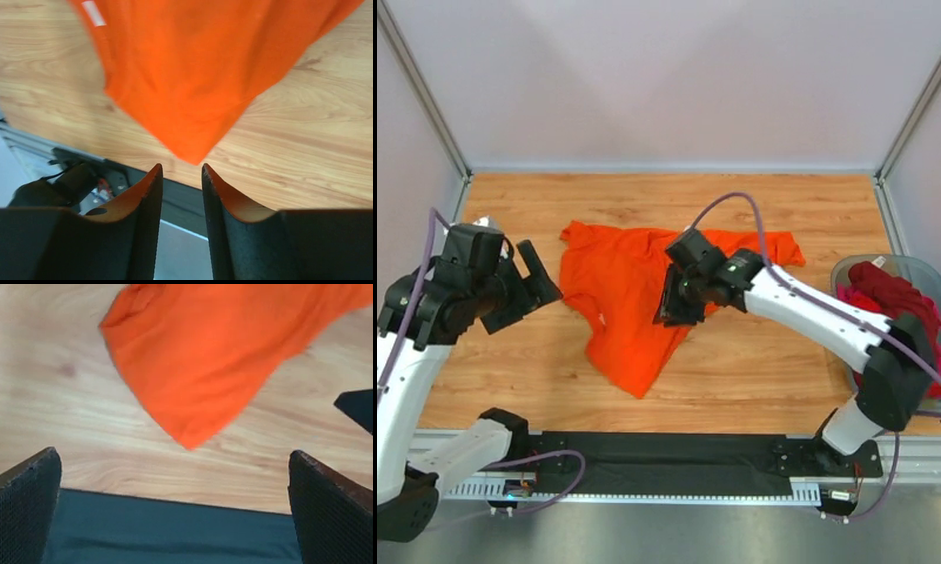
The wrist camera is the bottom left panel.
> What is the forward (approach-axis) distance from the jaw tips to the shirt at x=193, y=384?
~21.1cm
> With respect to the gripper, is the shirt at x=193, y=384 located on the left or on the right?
Right
